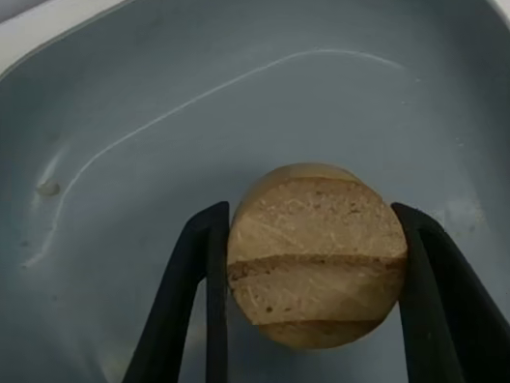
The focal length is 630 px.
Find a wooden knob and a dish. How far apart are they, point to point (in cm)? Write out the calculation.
Wooden knob: at (317, 253), depth ≈ 10.6 cm
Dish: at (27, 182), depth ≈ 15.3 cm
Gap across the image ≈ 6.9 cm
Depth gap = 15.3 − 10.6 = 4.7 cm
Straight-line distance = √(gap across the image² + depth gap²) = √(6.9² + 4.7²) = 8.3 cm
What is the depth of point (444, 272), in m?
0.103
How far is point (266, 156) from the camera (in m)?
0.156
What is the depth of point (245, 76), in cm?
15.7
